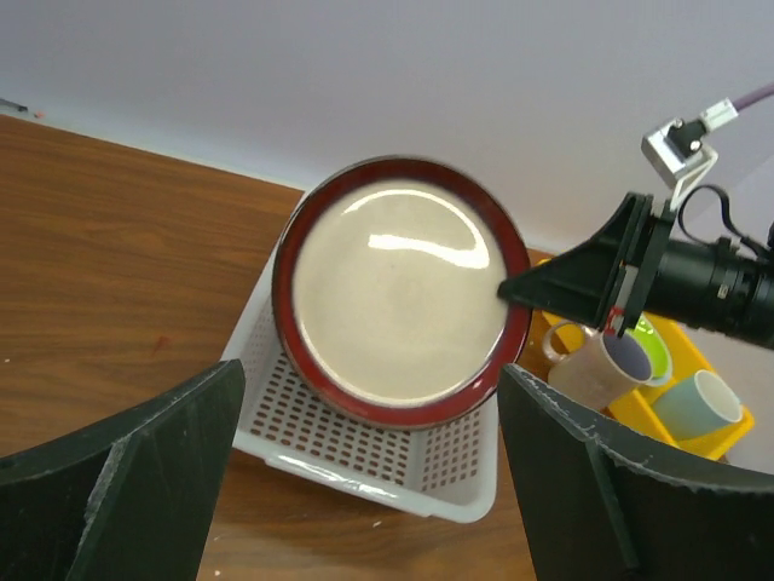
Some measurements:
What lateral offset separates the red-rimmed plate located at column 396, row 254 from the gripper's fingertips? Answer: Right 0.4 inches
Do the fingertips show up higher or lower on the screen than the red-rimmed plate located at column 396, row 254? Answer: Lower
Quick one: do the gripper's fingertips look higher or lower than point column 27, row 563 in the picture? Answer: Higher
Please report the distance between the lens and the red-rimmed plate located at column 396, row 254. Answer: About 14.4 inches
